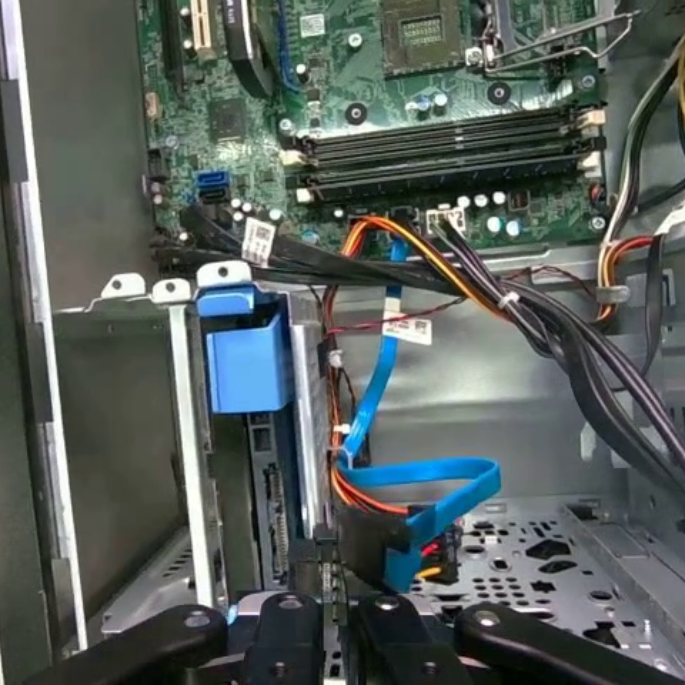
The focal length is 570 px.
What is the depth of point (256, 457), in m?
0.19
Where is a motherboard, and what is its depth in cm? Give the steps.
Position in the image: (303, 114)
Opposite edges: (147, 124), (601, 124)
Size in pixels = 601 - 147 = 454 px
True size ≈ 24.1 cm
Depth = focal length * true size / size in pixels = 570 * 24.1 / 454 = 30.3 cm
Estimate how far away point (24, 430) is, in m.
0.17
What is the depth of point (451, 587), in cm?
24.6
